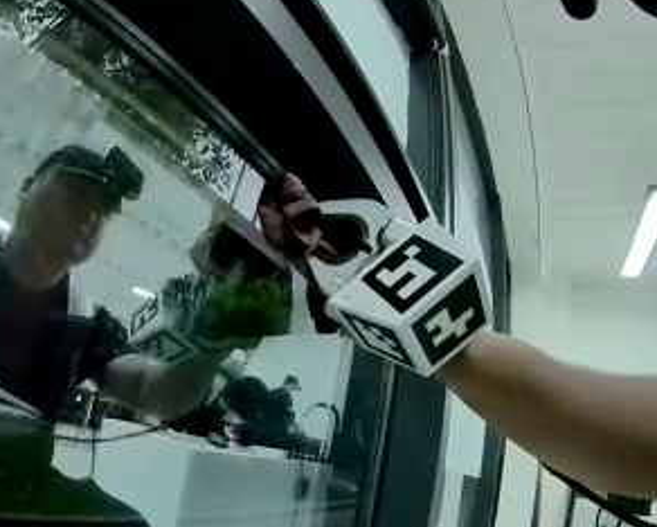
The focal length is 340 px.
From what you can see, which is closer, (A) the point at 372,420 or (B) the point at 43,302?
(B) the point at 43,302

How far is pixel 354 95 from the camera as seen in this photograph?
0.387m

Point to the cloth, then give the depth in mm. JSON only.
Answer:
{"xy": [298, 226], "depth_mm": 292}

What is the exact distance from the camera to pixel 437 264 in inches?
7.93

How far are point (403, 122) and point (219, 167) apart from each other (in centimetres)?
57.3

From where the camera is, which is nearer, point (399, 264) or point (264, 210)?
point (399, 264)

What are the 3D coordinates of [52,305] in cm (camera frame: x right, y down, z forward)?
(-19.6, 1.7, 20.3)

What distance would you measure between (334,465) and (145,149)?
459 millimetres

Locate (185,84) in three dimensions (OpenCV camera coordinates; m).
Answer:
(-0.122, -0.167, 0.297)

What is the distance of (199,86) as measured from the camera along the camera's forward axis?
0.300m

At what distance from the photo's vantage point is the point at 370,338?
228 mm

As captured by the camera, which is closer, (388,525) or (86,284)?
(86,284)

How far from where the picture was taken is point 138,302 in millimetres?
260

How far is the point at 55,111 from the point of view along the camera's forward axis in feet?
0.752

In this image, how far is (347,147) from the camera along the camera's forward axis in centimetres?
35.3

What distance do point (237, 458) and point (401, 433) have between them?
1.005 feet

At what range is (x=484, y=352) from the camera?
24.7 centimetres

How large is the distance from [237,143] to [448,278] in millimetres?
263
